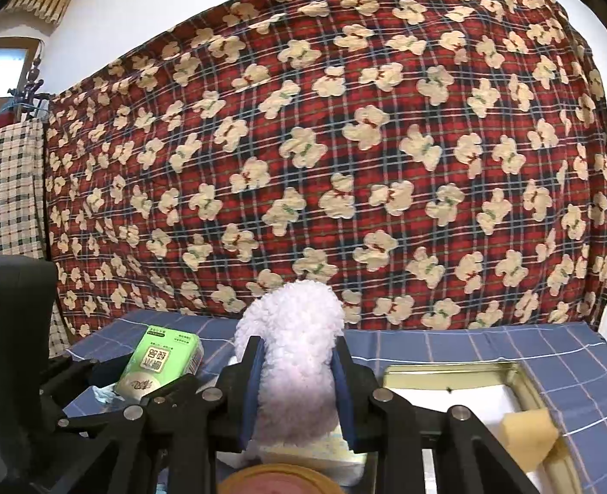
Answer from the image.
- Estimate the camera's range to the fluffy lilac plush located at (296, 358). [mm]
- The camera is separated from the fluffy lilac plush located at (296, 358) by 97 millimeters.
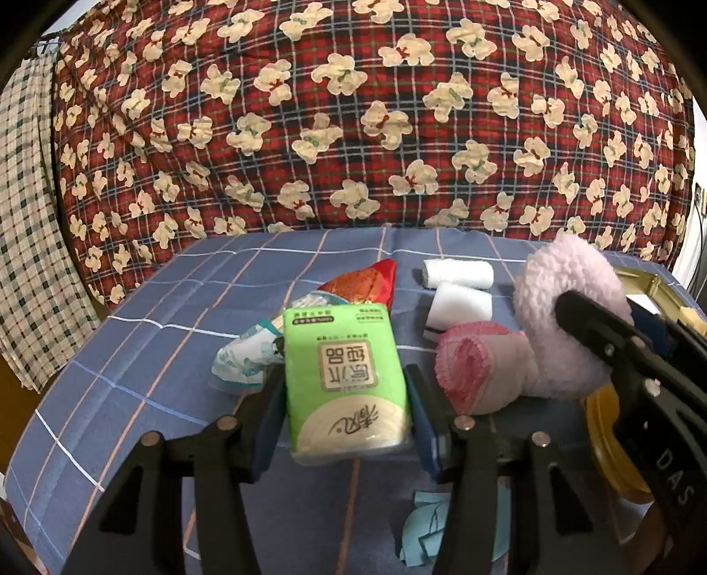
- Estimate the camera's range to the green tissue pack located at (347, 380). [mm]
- The camera is separated from the green tissue pack located at (347, 380) by 102 millimeters.
